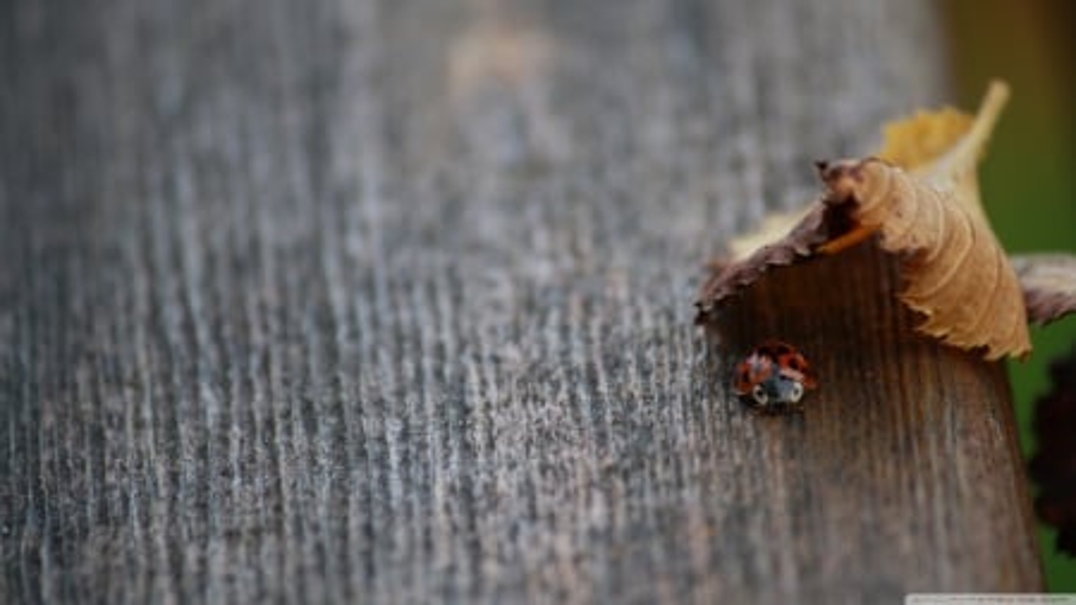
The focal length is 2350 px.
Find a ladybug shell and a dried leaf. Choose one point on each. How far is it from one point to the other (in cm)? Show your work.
Ladybug shell: pixel (775, 374), depth ≈ 16.7 cm
Dried leaf: pixel (912, 230), depth ≈ 16.9 cm
Gap across the image ≈ 1.4 cm
Depth gap = 16.9 − 16.7 = 0.2 cm
Total distance = √(gap across the image² + depth gap²) = √(1.4² + 0.2²) = 1.4 cm
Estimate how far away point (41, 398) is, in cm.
18.5
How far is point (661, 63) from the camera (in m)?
0.226
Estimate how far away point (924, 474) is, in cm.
16.3
